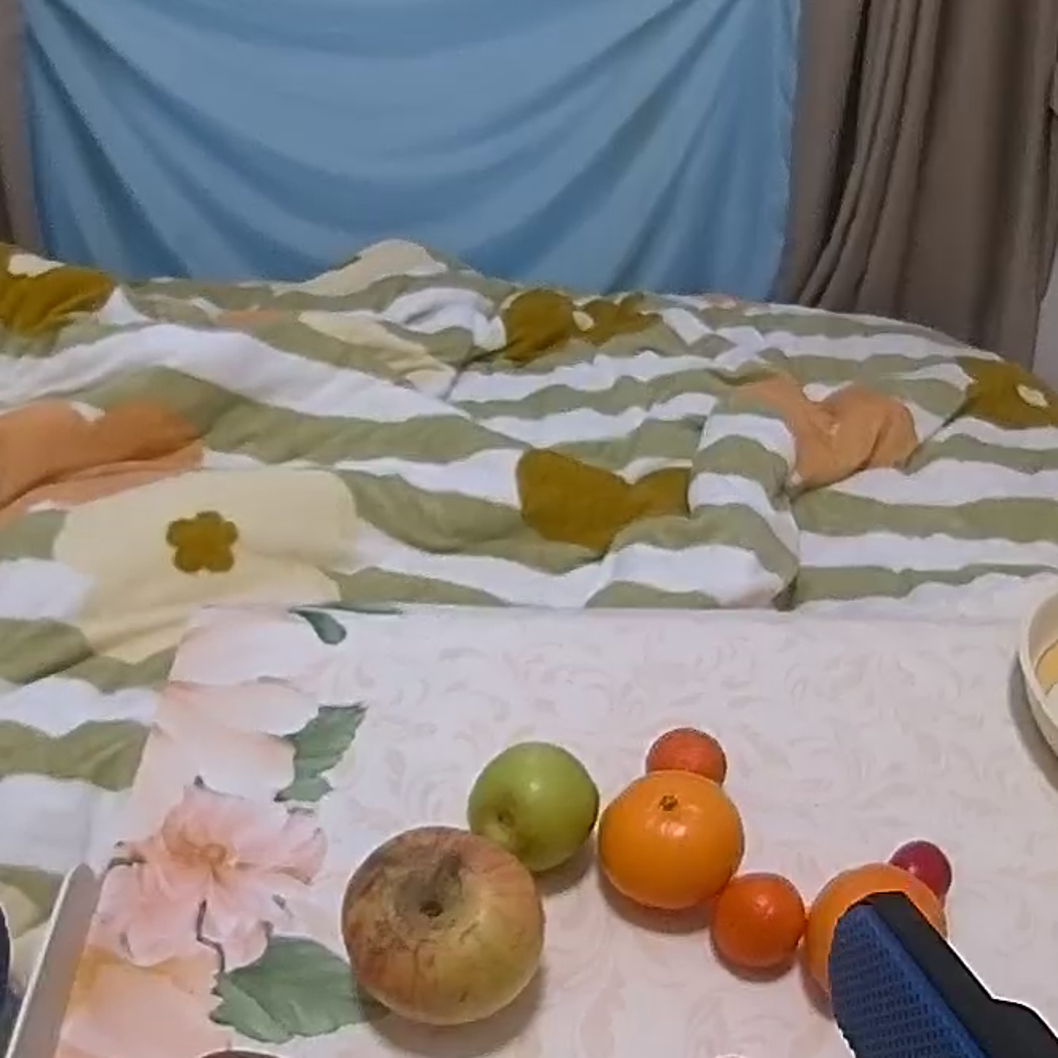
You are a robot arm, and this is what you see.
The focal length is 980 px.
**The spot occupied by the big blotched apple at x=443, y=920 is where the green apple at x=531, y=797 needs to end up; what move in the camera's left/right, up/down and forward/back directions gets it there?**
left: 0.036 metres, down: 0.031 metres, back: 0.060 metres

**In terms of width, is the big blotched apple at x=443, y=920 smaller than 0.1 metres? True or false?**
true

